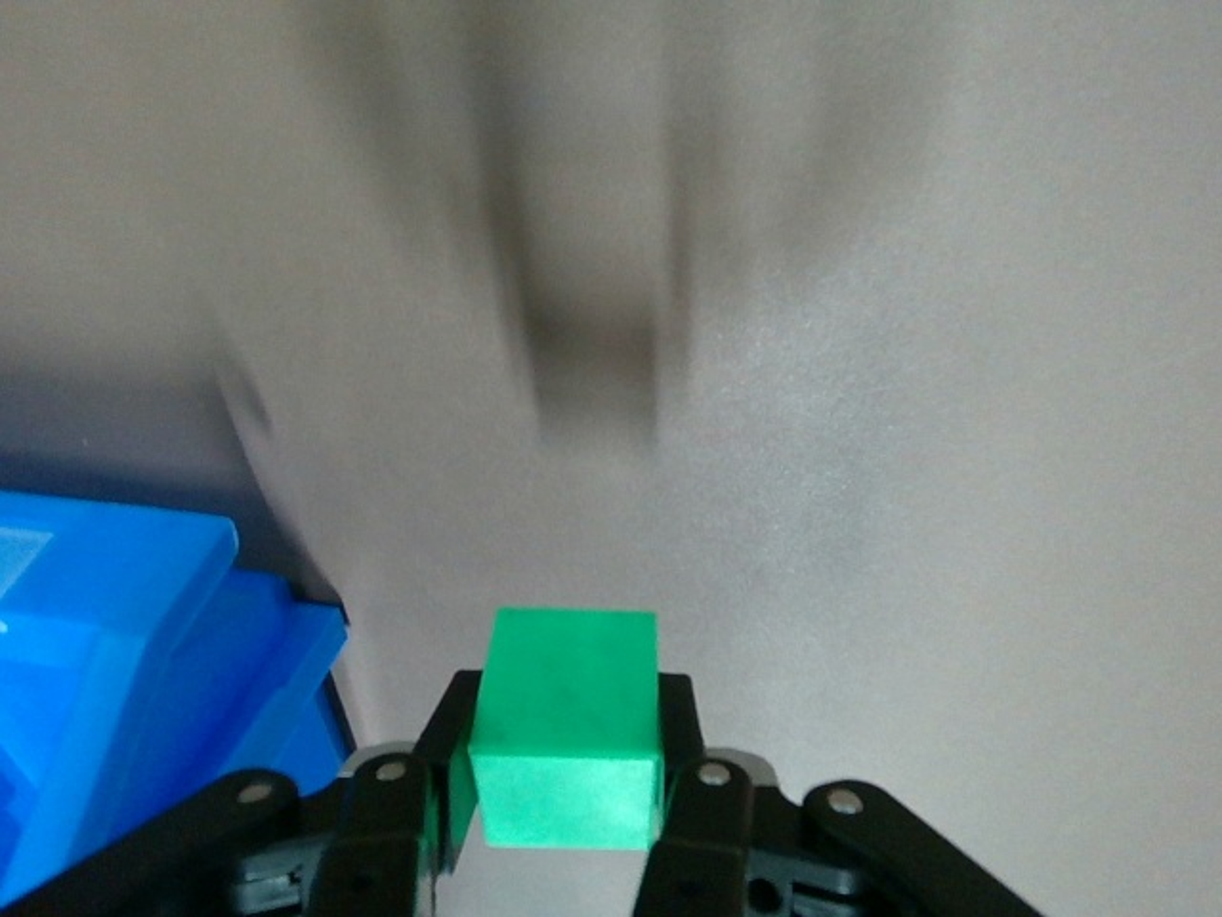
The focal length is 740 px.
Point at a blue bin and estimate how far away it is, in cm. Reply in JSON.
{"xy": [163, 669], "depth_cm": 19.4}
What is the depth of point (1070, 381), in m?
0.18
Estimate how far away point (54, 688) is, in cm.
19.1
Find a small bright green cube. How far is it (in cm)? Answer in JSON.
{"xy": [566, 740], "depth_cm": 13.3}
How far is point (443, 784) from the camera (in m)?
0.12
